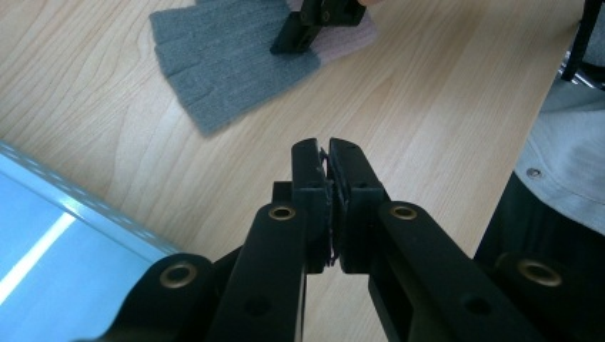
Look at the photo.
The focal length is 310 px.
From where this photo was taken, how far away is pixel (36, 36)? A rough figure will do. Write numbers in words. Eight inches
Can you tell me whether pixel (70, 146) or pixel (384, 274) is closer to the camera? Pixel (384, 274)
Give the 3D distance separating pixel (290, 81) and pixel (384, 274). A rough figure will do. Write numbers in words. Seven inches
Is pixel (133, 274) in front of pixel (191, 261), as seen from the camera? No
For this image, is pixel (247, 252) less than 1 inch away from the camera? No
Estimate the distance between the camera and pixel (290, 81). A rough figure will do. Write numbers in words. Nine inches
